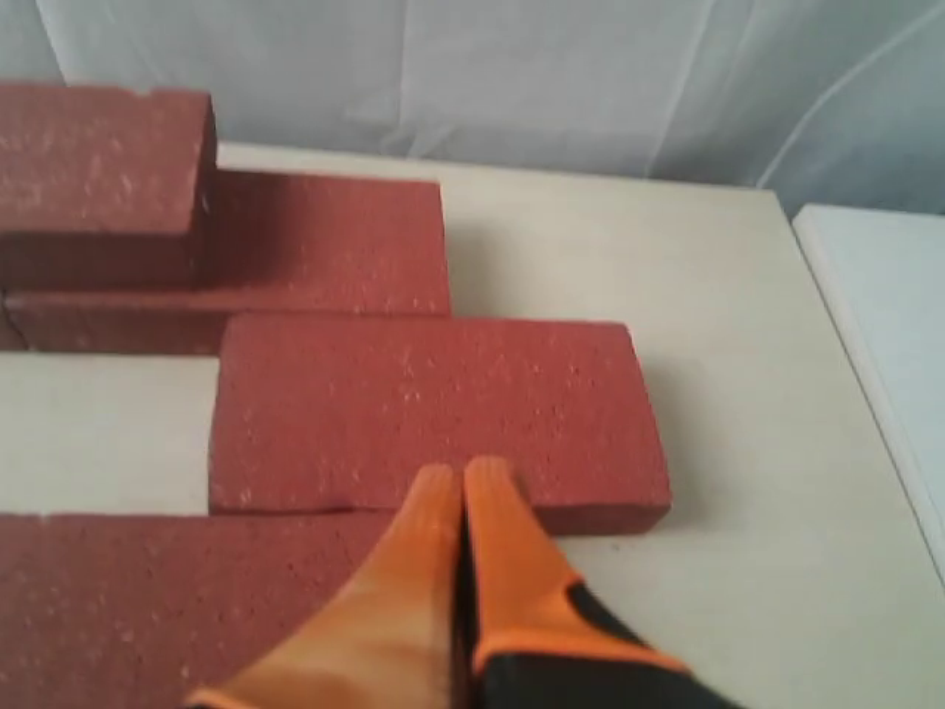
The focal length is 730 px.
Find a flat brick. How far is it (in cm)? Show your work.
Pixel: (427, 401)
Opposite edges: (215, 415), (658, 431)
Size in pixels = √((658 - 215)² + (431 - 415)²) = 443 px
Physical size ≈ 23.2 cm
Distance from the camera = focal length · physical size / size in pixels = 730 · 23.2 / 443 = 38.2 cm
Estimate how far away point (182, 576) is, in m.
0.315
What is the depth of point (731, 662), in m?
0.387
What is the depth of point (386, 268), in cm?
43.4
